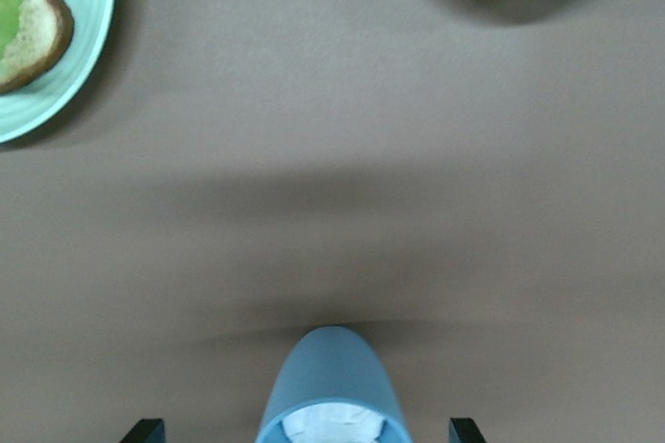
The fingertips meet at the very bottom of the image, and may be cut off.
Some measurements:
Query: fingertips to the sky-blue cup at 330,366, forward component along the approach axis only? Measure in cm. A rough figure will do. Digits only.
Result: 9
